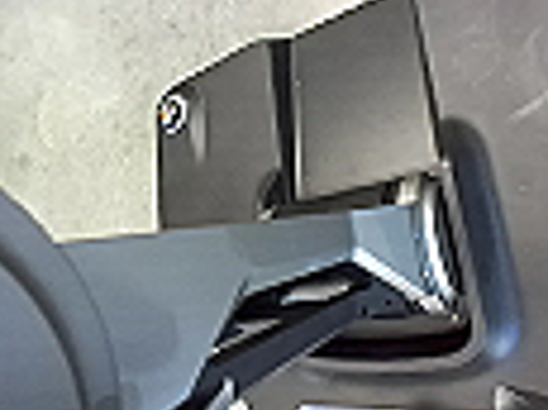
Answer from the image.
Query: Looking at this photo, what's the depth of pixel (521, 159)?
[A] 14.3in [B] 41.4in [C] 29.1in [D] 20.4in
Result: A
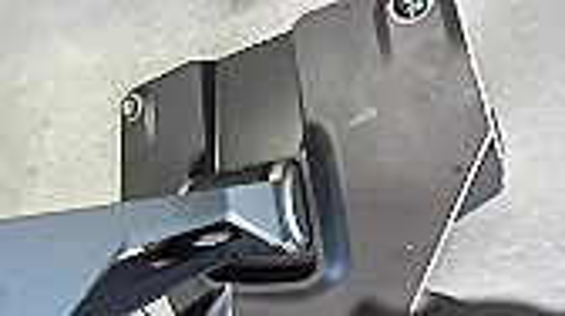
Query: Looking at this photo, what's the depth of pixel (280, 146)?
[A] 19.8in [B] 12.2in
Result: A
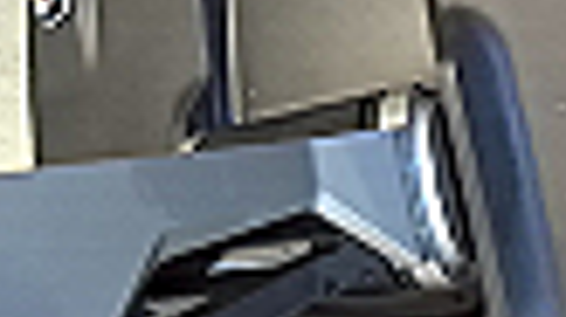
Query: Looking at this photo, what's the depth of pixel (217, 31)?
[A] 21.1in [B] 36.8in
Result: A
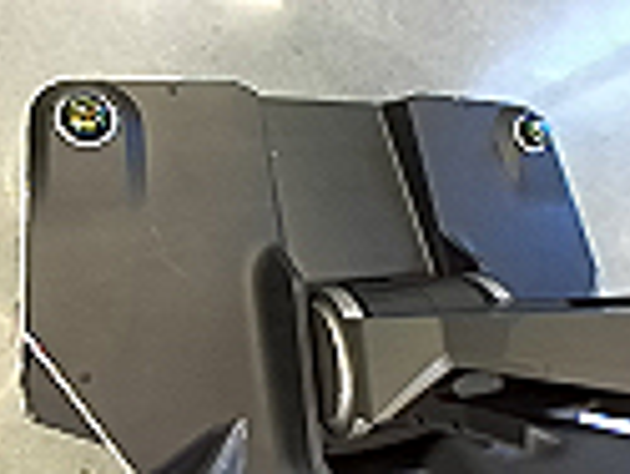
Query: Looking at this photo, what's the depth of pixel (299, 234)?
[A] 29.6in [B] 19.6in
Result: B
